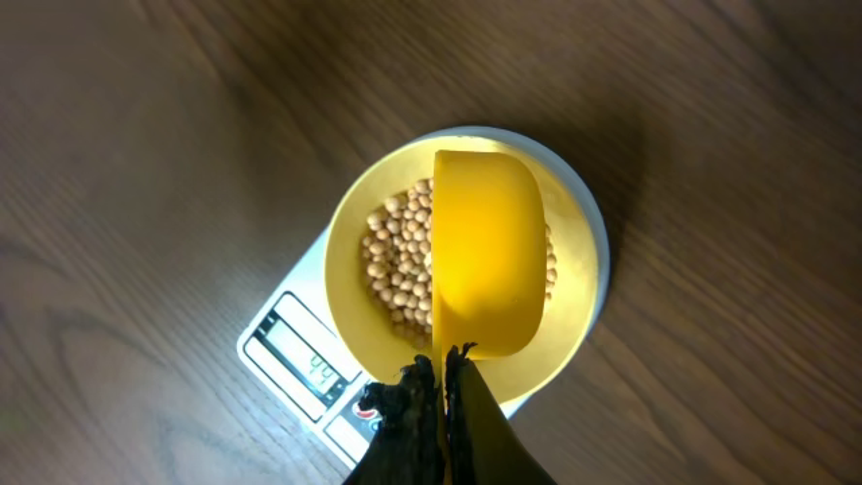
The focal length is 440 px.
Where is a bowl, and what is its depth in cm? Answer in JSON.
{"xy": [516, 375], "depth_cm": 19.9}
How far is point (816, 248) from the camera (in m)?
0.24
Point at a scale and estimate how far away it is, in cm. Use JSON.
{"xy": [291, 350], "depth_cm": 27.0}
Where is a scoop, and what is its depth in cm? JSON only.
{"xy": [489, 213], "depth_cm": 11.5}
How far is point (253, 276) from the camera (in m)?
0.29
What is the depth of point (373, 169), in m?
0.19
